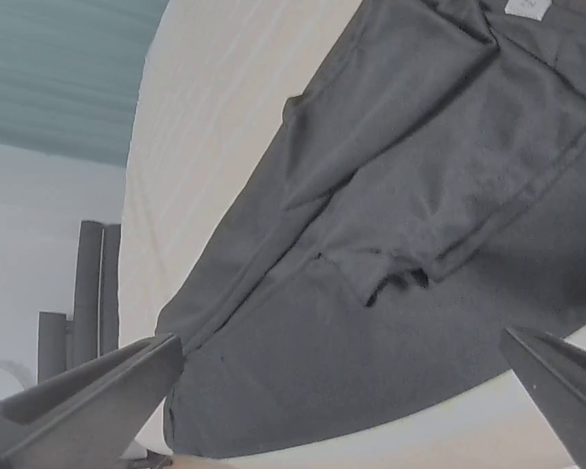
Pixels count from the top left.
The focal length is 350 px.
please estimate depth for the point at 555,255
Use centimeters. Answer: 12.5 centimeters.
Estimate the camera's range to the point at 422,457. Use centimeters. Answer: 19.1 centimeters.
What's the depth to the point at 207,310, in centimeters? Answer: 38.7 centimeters.
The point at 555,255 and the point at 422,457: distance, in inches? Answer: 5.7 inches.
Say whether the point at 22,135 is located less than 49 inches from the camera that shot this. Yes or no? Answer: No.
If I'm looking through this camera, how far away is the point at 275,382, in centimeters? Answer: 29.0 centimeters.
